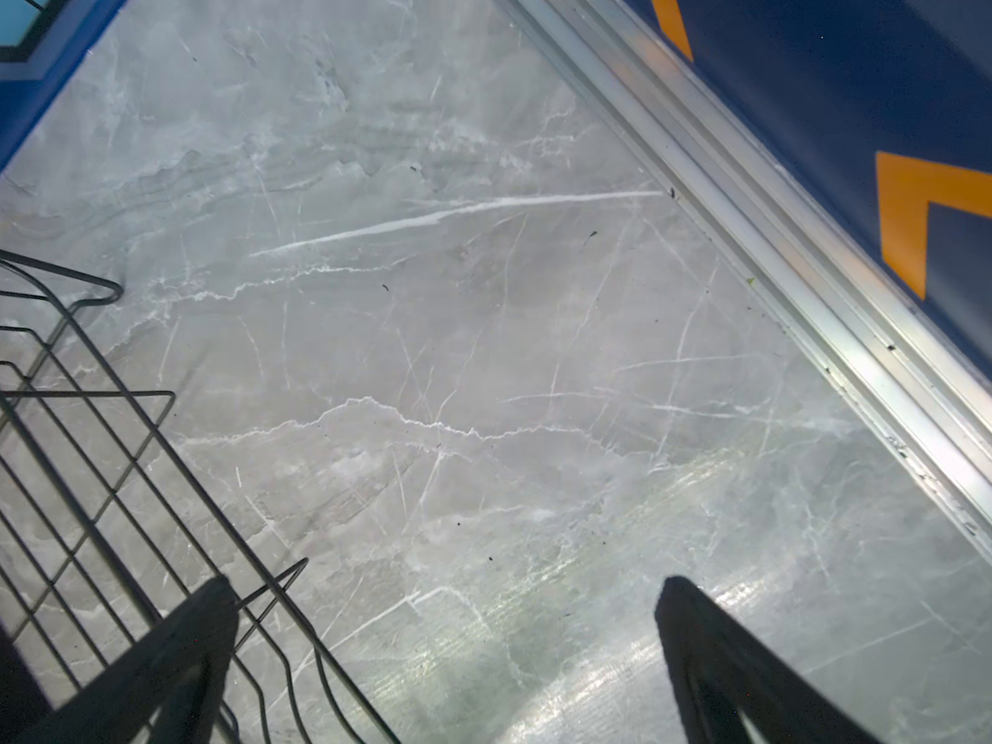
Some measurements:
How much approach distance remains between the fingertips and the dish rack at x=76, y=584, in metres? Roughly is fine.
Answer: Around 0.14 m
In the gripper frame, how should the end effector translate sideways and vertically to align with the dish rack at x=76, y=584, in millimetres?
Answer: 261 mm left, then 175 mm down
